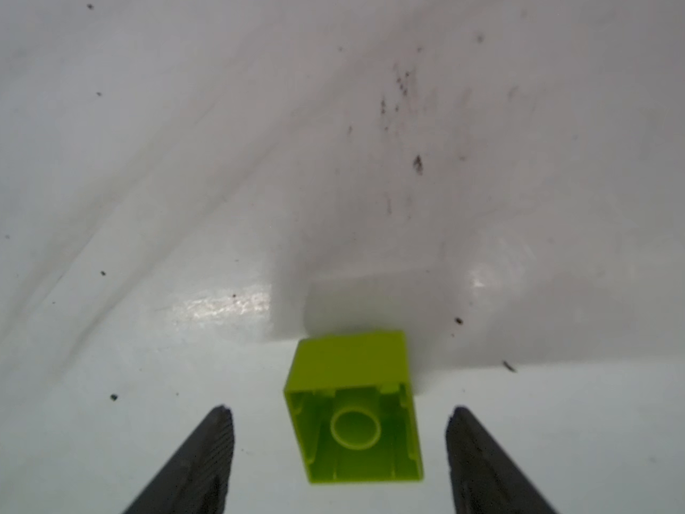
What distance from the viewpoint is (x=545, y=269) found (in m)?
0.098

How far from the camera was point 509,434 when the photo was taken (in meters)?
0.121

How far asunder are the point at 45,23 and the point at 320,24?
69mm

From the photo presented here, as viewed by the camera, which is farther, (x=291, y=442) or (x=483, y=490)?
(x=291, y=442)

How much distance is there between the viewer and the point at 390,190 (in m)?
0.093

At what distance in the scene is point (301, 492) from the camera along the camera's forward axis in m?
0.143

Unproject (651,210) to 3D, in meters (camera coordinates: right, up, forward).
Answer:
(0.077, 0.011, 0.089)

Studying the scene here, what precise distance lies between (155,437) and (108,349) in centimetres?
3.8

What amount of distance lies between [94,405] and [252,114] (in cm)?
11.8

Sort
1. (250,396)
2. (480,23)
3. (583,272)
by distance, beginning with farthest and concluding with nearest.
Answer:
(250,396) > (583,272) > (480,23)

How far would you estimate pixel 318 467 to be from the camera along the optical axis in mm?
104

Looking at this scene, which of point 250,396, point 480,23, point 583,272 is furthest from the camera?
point 250,396

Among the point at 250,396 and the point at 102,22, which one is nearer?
the point at 102,22

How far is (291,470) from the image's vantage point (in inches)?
5.46

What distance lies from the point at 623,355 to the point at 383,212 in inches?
3.13

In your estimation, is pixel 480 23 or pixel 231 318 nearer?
pixel 480 23

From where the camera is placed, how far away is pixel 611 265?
95 millimetres

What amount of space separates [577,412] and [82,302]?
0.160m

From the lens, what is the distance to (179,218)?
10.2cm

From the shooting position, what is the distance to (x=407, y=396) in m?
0.093

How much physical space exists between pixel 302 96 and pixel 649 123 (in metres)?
0.081

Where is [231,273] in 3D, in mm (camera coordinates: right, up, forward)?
(-33, -4, 108)

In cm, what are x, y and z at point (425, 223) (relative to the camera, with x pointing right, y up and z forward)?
(2.2, 0.9, 9.6)
